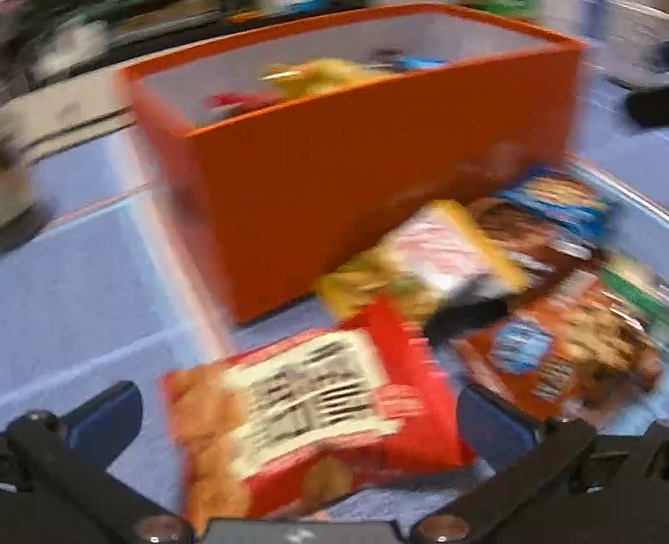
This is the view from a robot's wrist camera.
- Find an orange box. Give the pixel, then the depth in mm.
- (392, 176), 236 millimeters
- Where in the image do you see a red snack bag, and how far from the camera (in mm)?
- (320, 423), 160 millimeters
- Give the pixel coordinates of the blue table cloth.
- (15, 293)
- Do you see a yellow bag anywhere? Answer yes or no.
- Yes.
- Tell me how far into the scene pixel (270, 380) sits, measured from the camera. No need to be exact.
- Around 179 millimeters.
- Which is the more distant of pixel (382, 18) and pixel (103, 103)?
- Pixel (103, 103).
